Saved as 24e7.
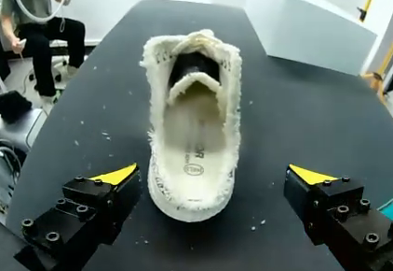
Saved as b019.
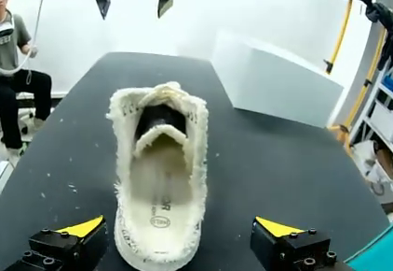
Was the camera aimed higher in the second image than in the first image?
yes
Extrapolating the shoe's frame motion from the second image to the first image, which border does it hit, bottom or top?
top
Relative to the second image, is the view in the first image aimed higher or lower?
lower
